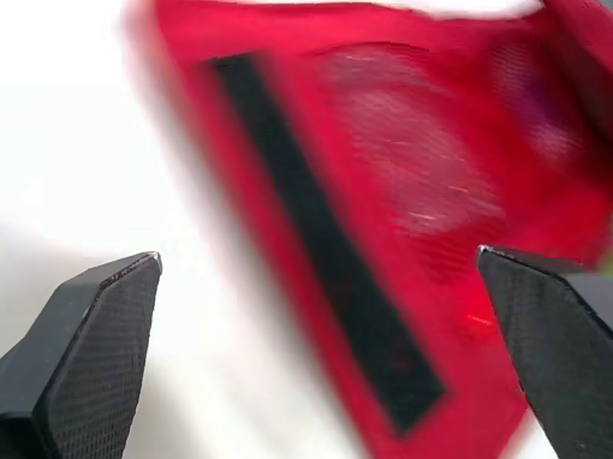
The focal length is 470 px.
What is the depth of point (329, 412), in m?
0.124
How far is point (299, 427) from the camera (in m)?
0.117
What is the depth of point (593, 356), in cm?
6.5
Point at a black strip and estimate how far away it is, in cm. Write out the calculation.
Location: (408, 386)
Opposite edges: (216, 58), (423, 414)
Span in pixels = √((423 - 216)² + (414 - 58)²) = 412 px
True span ≈ 12.0 cm
Distance = focal length × true span / span in pixels = 470 × 12.0 / 412 = 13.7 cm
